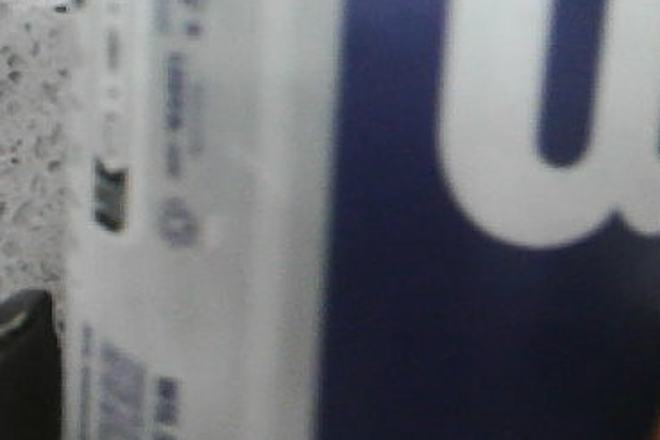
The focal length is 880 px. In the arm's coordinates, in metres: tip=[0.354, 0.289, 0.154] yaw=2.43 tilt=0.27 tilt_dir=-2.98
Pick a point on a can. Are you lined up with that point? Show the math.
Can: pixel (394, 152)
Going straight down, the gripper lands at: (374, 353)
Error right in the picture ~ -0.005 m, ignoring height (the point only appears right of the landing spot because of the viewpoint)
Error up in the picture ~ 0.035 m
Picture right, in the arm's axes = (cos(yaw), sin(yaw)) = (cos(2.43), sin(2.43)) = (-0.757, 0.653)
Picture up, in the arm's axes = (-sin(yaw), cos(yaw)) = (-0.653, -0.757)
Move = error right * picture right + error up * picture up = -0.005 * (-0.757, 0.653) + 0.035 * (-0.653, -0.757) = (-0.019, -0.030) m
Target = tip + move = (0.354, 0.289) + (-0.019, -0.030) = (0.335, 0.259) m
Length of the move = sqrt((-0.019)**2 + (-0.030)**2) = 0.036 m
Lined up (within 0.02 m)? 0.036 >= 0.02, so no
